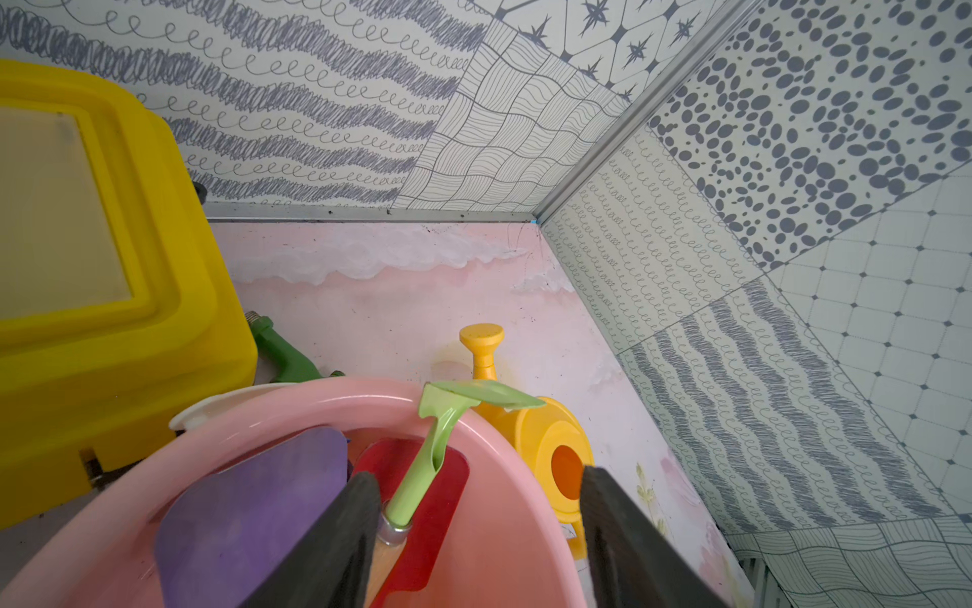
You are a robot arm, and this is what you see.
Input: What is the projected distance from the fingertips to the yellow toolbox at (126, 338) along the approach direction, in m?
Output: The yellow toolbox at (126, 338): 0.042 m.
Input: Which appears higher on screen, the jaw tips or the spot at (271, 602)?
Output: The jaw tips are higher in the shot.
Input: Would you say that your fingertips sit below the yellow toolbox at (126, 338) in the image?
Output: Yes.
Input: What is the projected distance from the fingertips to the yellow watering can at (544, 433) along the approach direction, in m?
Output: The yellow watering can at (544, 433): 0.147 m.
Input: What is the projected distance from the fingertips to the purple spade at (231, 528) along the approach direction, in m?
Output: The purple spade at (231, 528): 0.018 m.
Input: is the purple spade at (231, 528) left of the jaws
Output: Yes
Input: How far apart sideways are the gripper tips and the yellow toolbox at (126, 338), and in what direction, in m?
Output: 0.129 m left, more or less.
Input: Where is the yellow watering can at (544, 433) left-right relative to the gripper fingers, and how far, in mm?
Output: 56 mm right, roughly.
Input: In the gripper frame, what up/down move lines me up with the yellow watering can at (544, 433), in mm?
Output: It's 141 mm down.
